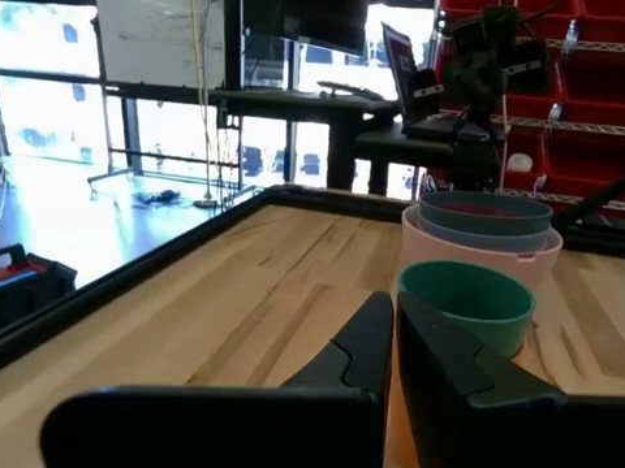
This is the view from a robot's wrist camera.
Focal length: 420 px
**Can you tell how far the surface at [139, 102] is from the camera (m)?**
3.386m.

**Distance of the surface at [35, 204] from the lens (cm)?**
303.6cm.

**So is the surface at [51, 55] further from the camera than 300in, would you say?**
Nope.

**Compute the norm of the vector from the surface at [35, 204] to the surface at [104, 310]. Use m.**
3.102m.

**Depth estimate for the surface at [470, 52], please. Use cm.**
54.9cm.

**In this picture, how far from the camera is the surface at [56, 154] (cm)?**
369.9cm.

